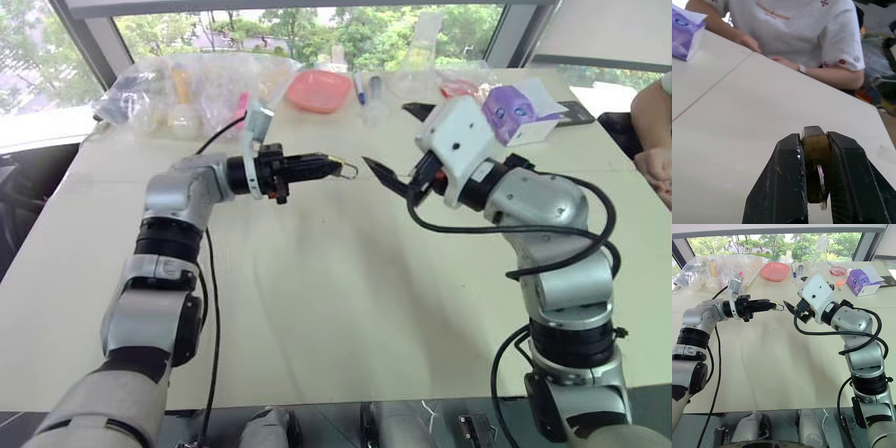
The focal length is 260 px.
Judge whether the white patterned shirt at column 789, row 15 lies more than 100 centimetres away from the camera.
=> No.
Where along the depth axis is the brass padlock at column 816, row 163, counting from the camera? (in centimetres)
=> 8.7 centimetres.
Not the pixel distance, the real one: how far is the brass padlock at column 816, row 163 from the white patterned shirt at column 789, row 15? (in centimetres)
=> 82.8 centimetres.
The spot at pixel column 853, row 199 is how far from the camera? (in centimetres)
=> 6.2 centimetres.
Between the spot at pixel column 772, row 13 and the spot at pixel column 874, row 173, which is nearer the lens?
=> The spot at pixel column 874, row 173.
Which is the closer of the two, the spot at pixel column 682, row 13 or the spot at pixel column 758, row 49?
=> The spot at pixel column 682, row 13.
Is it more than 50 centimetres from the camera to the spot at pixel column 743, row 30?
=> Yes.
